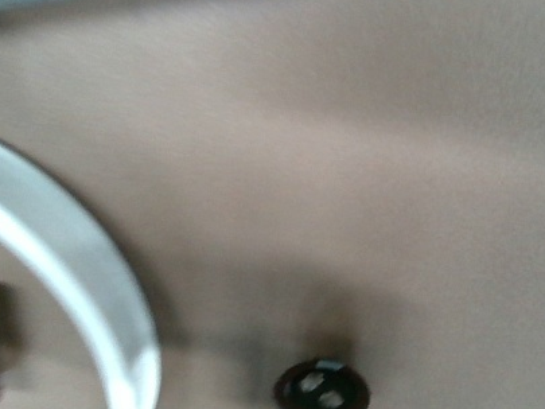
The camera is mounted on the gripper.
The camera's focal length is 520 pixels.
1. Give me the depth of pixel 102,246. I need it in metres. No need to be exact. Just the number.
0.16
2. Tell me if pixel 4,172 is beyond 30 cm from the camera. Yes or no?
no
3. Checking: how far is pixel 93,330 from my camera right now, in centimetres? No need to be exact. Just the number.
15
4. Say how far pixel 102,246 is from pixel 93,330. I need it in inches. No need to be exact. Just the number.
1
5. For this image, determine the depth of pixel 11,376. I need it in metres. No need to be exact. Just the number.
0.20
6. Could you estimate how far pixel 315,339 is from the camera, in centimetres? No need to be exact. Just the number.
17
